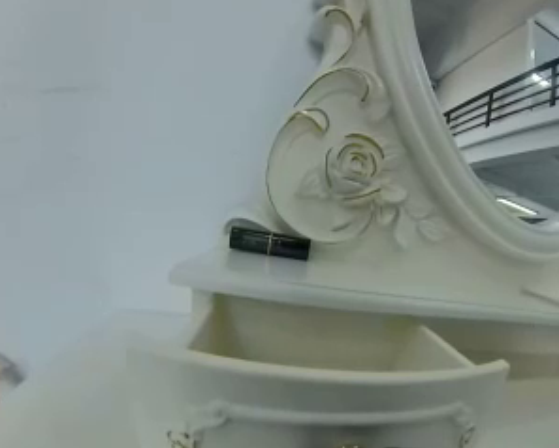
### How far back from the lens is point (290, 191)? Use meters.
0.275 meters.

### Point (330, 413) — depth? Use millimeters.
86 millimeters.

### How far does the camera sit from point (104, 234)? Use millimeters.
301 millimeters.

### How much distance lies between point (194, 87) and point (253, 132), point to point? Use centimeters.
7.9 centimeters.

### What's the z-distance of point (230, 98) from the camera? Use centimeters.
29.5 centimeters.

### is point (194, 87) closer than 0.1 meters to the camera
No.

